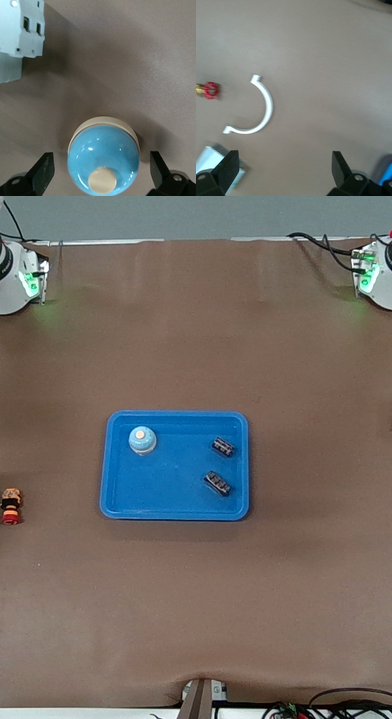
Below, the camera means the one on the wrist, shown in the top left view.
Prompt: Vertically, in the tool's frame, how far is it from the tool tip's line to the white circuit breaker at pixel (6, 39)? [cm] Digits only. Count down as positive.
Response: -10.0

Prompt: Looking at the image, how far left or right of the fingertips is the white circuit breaker at pixel (6, 39)? [cm] Digits only. Positive means right.
Response: -5.4

